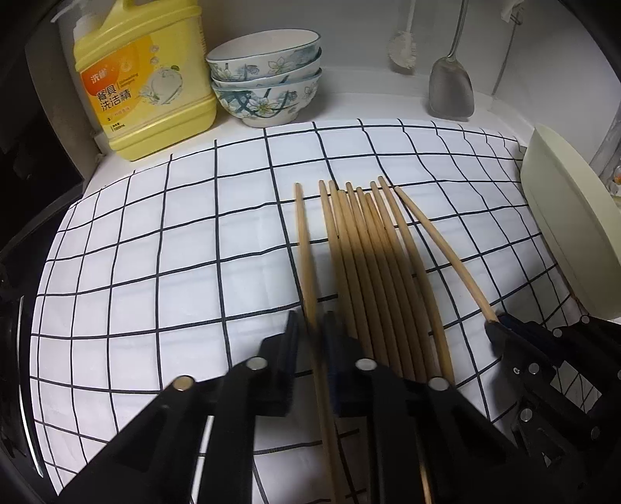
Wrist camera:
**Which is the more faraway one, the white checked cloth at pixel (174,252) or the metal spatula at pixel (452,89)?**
the metal spatula

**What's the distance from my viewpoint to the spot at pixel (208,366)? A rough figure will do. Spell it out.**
one hundred fourteen millimetres

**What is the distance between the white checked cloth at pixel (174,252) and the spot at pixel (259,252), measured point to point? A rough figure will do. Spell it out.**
sixty-three millimetres

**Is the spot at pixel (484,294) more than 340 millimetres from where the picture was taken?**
no

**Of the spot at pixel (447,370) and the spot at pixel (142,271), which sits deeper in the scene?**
the spot at pixel (142,271)

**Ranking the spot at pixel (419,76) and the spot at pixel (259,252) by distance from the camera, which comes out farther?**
the spot at pixel (419,76)

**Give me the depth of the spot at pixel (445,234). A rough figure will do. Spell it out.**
one hundred sixty millimetres

